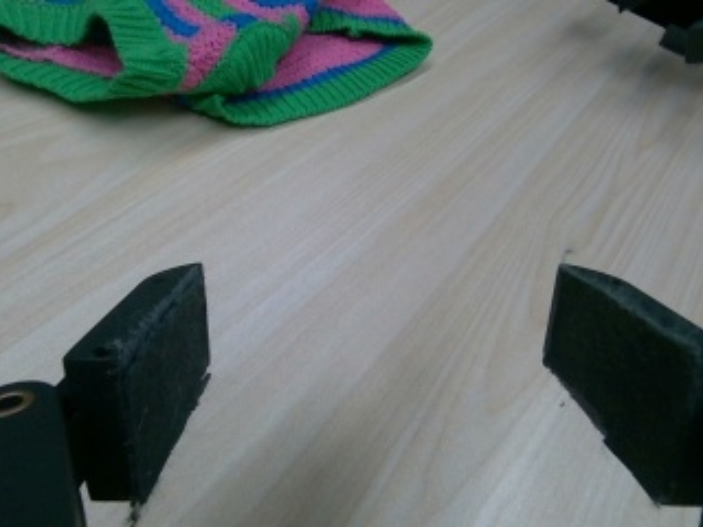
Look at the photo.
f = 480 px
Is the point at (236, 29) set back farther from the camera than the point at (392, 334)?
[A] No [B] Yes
B
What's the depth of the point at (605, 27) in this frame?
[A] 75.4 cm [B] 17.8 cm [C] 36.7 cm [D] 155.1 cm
C
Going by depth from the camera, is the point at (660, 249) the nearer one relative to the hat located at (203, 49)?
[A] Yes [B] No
B
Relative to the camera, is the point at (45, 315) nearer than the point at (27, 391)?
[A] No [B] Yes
A
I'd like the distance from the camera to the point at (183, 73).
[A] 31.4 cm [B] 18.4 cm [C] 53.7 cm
B
